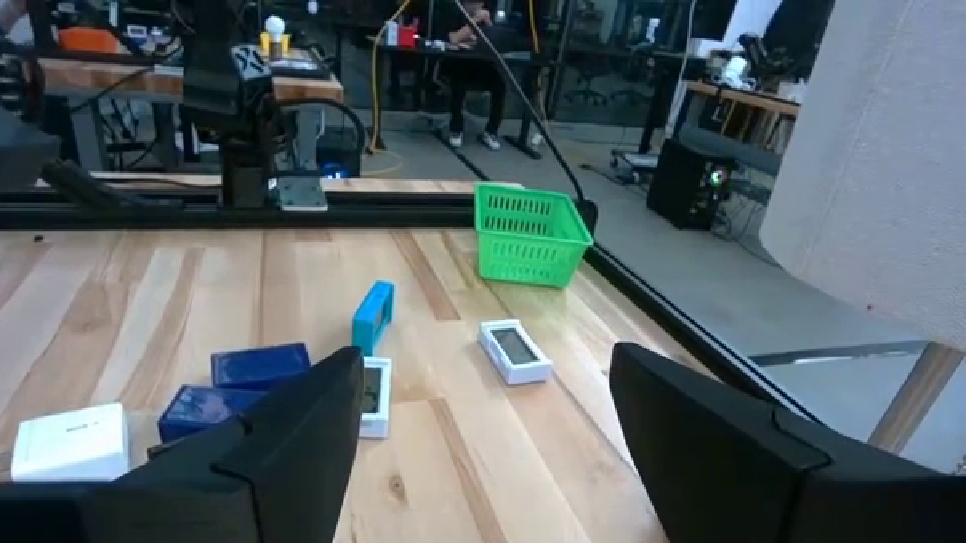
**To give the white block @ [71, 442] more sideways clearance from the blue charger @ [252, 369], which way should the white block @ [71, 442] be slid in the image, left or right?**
left

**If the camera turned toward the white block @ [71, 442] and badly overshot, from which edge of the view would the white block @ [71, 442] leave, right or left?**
right

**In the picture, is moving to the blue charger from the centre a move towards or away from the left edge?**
towards

